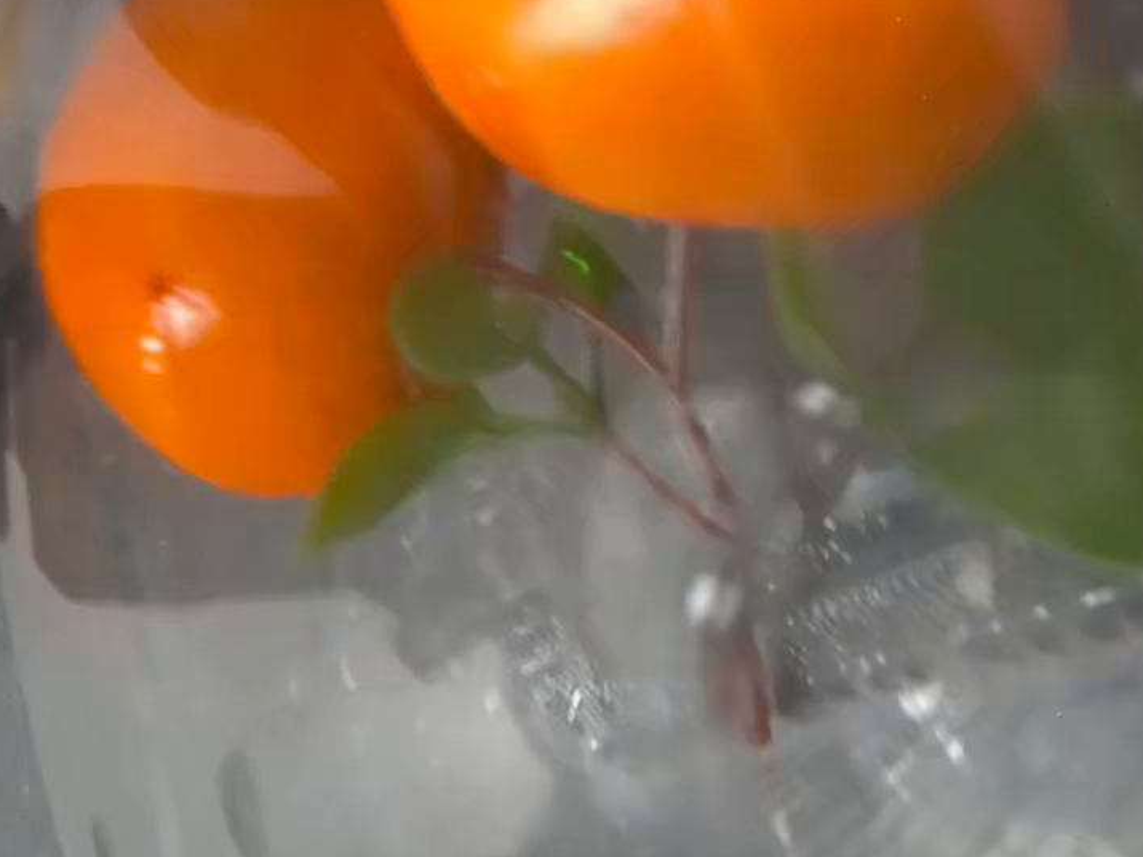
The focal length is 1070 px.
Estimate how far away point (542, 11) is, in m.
0.089
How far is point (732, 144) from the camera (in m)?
0.093
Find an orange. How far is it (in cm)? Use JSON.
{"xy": [262, 167], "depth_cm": 11.9}
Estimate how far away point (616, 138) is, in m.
0.094
